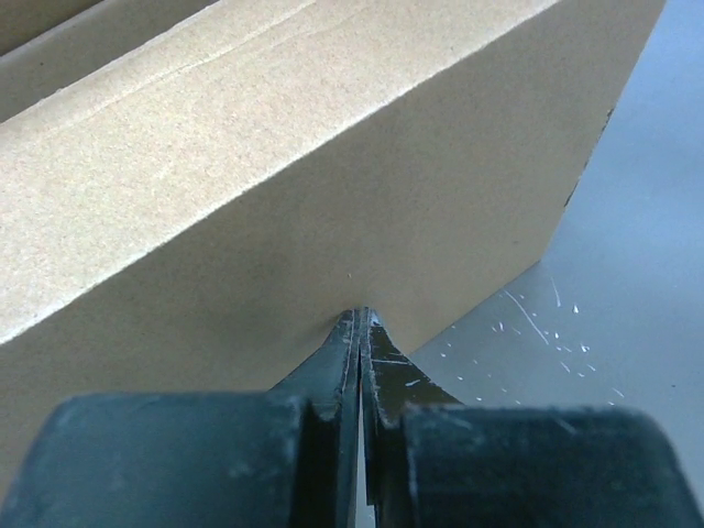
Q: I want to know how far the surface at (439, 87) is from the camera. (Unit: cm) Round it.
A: 10
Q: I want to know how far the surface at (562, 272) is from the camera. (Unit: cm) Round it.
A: 25
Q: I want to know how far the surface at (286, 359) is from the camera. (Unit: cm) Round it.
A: 14
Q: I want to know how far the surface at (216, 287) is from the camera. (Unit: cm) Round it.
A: 10
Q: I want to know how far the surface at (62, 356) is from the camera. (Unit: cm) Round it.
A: 8
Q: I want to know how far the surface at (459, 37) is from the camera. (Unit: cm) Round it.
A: 10
